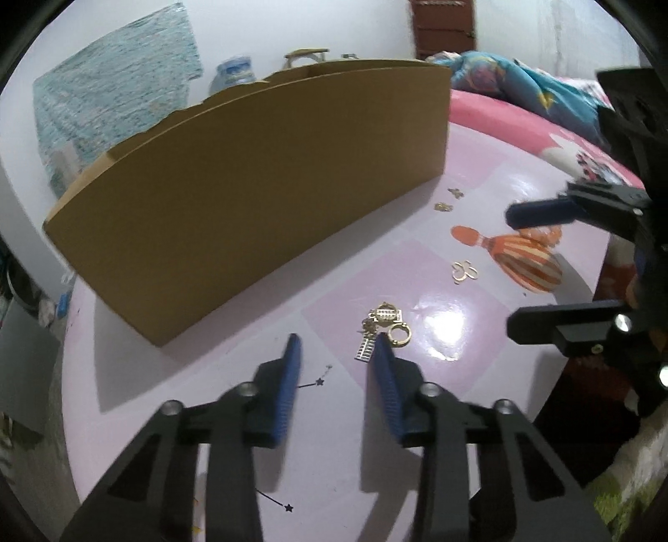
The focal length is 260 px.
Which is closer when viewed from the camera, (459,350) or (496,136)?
(459,350)

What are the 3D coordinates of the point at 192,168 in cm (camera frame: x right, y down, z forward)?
(-6.6, -5.2, 9.8)

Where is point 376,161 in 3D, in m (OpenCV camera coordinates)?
(0.031, -0.087, 0.170)

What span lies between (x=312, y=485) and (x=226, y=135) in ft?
0.548

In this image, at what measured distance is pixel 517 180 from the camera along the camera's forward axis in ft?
0.693

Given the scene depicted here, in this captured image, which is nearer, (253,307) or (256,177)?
(256,177)

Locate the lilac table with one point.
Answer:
(209, 396)

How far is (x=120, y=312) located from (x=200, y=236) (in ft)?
0.227

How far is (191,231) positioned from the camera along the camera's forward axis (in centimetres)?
11.9

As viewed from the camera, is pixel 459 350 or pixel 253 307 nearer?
pixel 459 350

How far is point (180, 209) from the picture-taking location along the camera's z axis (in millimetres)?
107

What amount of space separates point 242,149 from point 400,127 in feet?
0.384

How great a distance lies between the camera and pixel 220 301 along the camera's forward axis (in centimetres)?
16.1

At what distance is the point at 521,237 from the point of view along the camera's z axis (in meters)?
0.169

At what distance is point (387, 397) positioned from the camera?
86 mm

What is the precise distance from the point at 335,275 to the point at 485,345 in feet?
0.340

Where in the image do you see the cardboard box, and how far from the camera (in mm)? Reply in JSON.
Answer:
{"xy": [250, 200], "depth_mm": 130}

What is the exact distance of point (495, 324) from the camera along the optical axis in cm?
13.0

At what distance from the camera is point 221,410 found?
0.219ft
